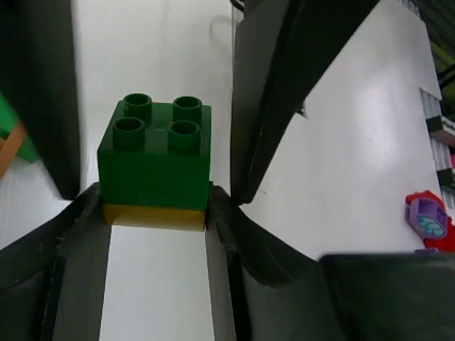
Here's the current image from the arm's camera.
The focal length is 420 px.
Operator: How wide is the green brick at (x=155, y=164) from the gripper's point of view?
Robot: 3.0 cm
